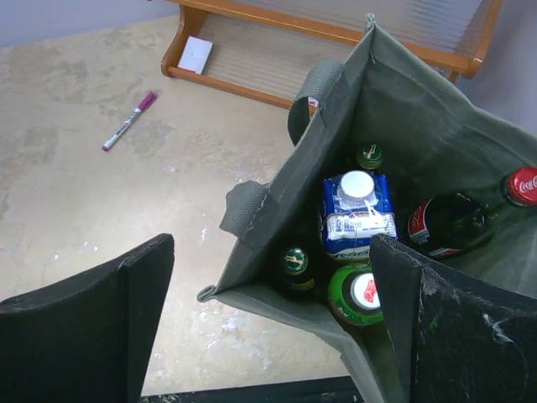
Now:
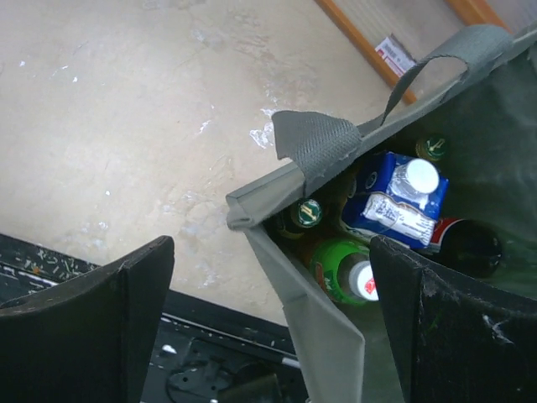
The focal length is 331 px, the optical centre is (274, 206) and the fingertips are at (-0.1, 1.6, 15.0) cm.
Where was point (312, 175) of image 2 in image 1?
[241, 231]
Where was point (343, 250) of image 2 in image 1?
[341, 276]
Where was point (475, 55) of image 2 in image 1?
[316, 88]
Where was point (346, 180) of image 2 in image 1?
[315, 218]
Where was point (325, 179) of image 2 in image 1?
[265, 228]
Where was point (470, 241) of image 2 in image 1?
[450, 210]
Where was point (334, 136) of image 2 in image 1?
[243, 196]
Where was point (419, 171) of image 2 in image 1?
[352, 181]
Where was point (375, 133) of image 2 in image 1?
[276, 177]
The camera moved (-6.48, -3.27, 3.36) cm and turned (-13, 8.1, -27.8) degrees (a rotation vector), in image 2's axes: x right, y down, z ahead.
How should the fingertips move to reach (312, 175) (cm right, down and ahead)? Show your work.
Match in image 1: (241, 231)
Lens distortion: small
Corrected for the turn = (241, 231) rotated by (13, -8.1, 27.8) degrees = (204, 127)
Disparity in x = 204 - 312 = -108 px
Pixels from centre = 204 - 274 = -70 px
Depth = (focal length * move right - pixels from centre * move ahead) / disparity = (331 * (-6.48) - (-70) * 3.36) / (-108) = (-2144.88 - (-235.2)) / (-108) = -1909.68 / (-108) = 17.7 cm
Right of the camera = (x - centre x) * depth / focal length = (312 - 274) * 17.7 / 331 = 2.0 cm
Down from the camera = (y - centre y) * depth / focal length = (175 - 206) * 17.7 / 331 = -1.7 cm
Offset = (right, down, depth) - fingertips = (2.0, -1.7, 17.7) - (-0.1, 1.6, 15.0) = (2.1, -3.3, 2.7) cm
If I closed now, would that point be between the fingertips? no
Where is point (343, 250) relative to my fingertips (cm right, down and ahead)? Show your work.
Match in image 1: (341, 276)
Lens distortion: small
Corrected for the turn = (341, 276) rotated by (13, -8.1, 27.8) degrees = (273, 213)
Disparity in x = 273 - 343 = -70 px
Pixels from centre = 273 - 274 = -1 px
Depth = (focal length * move right - pixels from centre * move ahead) / disparity = (331 * (-6.48) - (-1) * 3.36) / (-70) = (-2144.88 - (-3.36)) / (-70) = -2141.52 / (-70) = 30.6 cm
Right of the camera = (x - centre x) * depth / focal length = (343 - 274) * 30.6 / 331 = 6.4 cm
Down from the camera = (y - centre y) * depth / focal length = (250 - 206) * 30.6 / 331 = 4.1 cm
Offset = (right, down, depth) - fingertips = (6.4, 4.1, 30.6) - (-0.1, 1.6, 15.0) = (6.5, 2.5, 15.6) cm
If I closed now, would that point be between the fingertips? no
